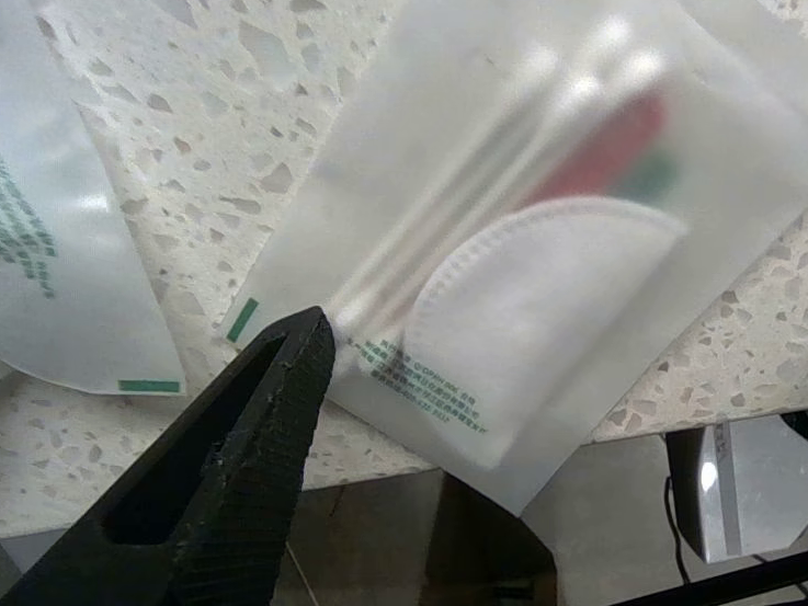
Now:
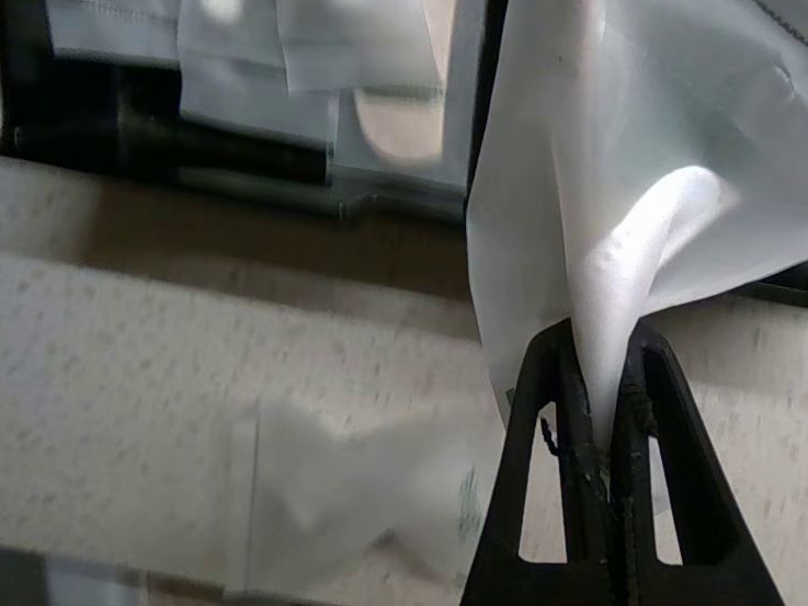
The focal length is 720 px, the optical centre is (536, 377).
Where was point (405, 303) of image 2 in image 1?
out of view
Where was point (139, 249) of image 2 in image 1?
out of view
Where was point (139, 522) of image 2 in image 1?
out of view
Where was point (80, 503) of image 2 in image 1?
out of view
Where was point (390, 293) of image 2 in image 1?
out of view
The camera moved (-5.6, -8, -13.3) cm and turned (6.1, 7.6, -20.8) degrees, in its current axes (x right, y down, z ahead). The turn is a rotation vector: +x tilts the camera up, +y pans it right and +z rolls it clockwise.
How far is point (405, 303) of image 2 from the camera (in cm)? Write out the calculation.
In image 1: out of view, so can't triangulate
Estimated depth ≈ 22.5 cm
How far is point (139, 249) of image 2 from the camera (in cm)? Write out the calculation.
In image 1: out of view, so can't triangulate
Estimated depth ≈ 22.3 cm
